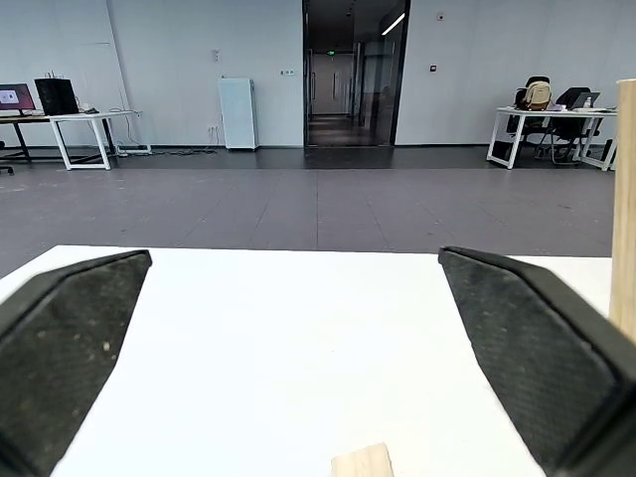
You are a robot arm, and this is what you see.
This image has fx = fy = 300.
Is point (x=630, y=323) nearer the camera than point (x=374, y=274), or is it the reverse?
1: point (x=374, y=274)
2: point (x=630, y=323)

2

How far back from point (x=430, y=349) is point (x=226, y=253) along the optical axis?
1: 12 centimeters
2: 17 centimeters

2

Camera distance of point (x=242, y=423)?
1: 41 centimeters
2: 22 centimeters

2

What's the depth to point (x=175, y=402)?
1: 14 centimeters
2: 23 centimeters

2

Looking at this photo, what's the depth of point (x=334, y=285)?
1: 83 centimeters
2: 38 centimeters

2

